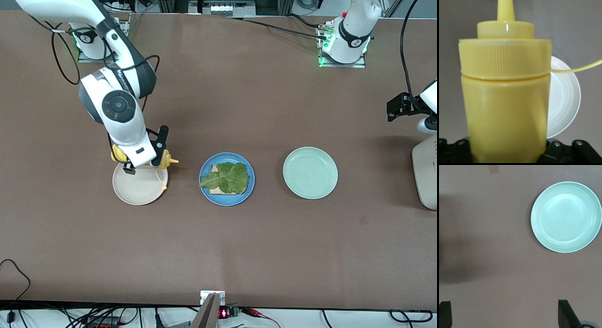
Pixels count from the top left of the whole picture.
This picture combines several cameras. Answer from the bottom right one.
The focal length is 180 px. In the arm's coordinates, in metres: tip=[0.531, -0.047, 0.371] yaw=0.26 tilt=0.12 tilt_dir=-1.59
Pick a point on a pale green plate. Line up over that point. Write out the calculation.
Pale green plate: at (566, 217)
Going straight down, the gripper lands at: (518, 231)
Error right in the image ≈ 0.142 m
Error up in the image ≈ 0.041 m
Image right, in the arm's axes = (cos(yaw), sin(yaw)) = (cos(0.26), sin(0.26)) = (0.966, 0.257)
Image up, in the arm's axes = (-sin(yaw), cos(yaw)) = (-0.257, 0.966)
Move = error right × image right + error up × image up = 0.142 × (0.966, 0.257) + 0.041 × (-0.257, 0.966) = (0.127, 0.076) m
New position = tip + move = (0.531, -0.047) + (0.127, 0.076) = (0.658, 0.029) m
Length of the move = √(0.127² + 0.076²) = 0.148 m
Lined up before the move (within 0.02 m)? 0.148 ≥ 0.02, so no
